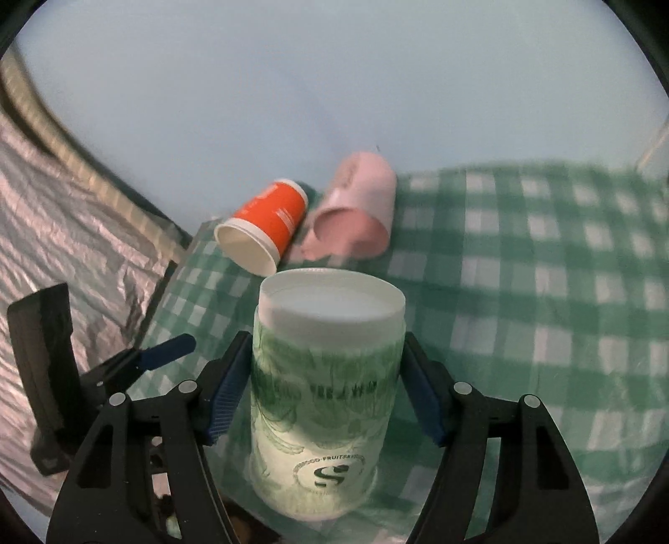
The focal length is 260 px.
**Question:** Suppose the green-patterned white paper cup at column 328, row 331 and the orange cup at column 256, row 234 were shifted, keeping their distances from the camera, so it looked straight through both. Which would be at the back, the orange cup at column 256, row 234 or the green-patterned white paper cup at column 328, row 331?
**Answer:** the orange cup

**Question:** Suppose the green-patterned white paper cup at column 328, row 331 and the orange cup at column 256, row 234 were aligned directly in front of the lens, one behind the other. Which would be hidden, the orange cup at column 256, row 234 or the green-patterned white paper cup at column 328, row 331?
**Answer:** the orange cup

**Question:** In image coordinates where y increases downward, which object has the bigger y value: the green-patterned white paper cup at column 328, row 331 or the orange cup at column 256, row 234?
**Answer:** the green-patterned white paper cup

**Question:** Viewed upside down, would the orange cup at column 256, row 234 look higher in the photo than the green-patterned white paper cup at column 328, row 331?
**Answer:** no

